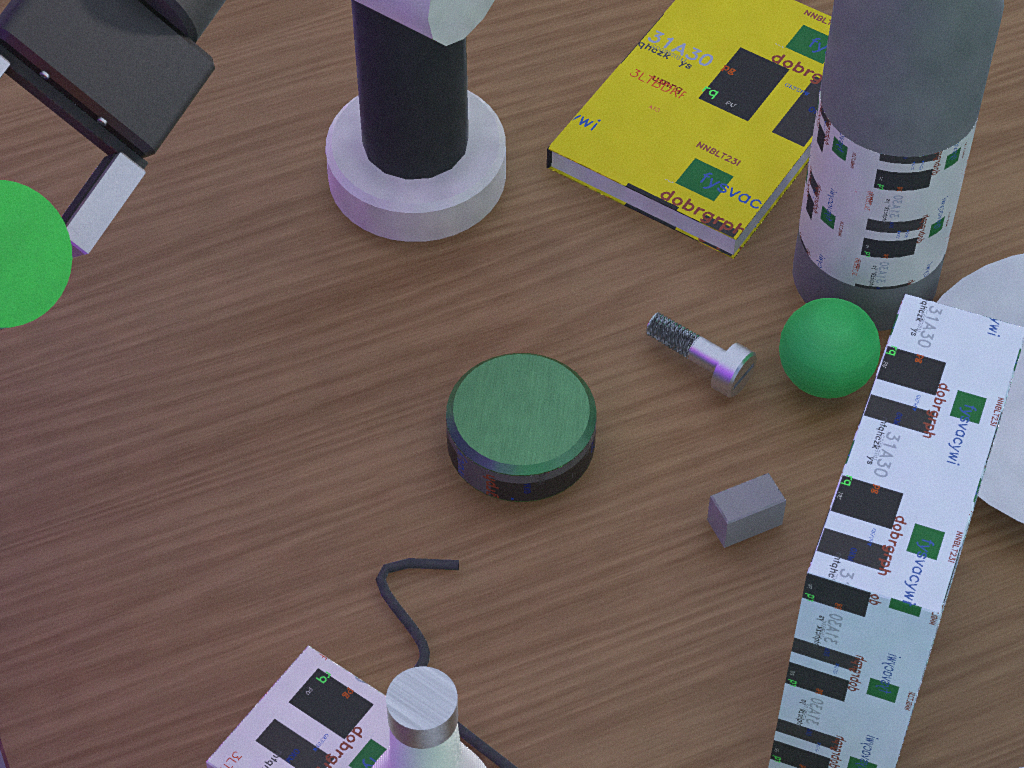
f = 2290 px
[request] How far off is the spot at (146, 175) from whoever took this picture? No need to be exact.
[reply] 5 ft
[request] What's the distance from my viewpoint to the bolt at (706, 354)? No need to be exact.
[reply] 4 ft
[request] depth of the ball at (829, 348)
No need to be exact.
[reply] 4 ft
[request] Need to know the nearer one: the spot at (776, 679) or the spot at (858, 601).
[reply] the spot at (858, 601)
